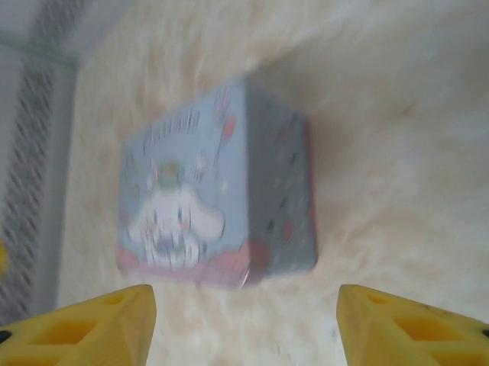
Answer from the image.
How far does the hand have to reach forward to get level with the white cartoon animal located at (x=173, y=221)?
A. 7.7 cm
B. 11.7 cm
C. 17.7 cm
B
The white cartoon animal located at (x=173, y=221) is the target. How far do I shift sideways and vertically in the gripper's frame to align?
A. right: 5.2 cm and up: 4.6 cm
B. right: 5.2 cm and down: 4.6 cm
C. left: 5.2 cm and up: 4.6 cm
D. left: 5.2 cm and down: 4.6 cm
D
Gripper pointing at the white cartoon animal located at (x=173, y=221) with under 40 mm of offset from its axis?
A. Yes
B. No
B
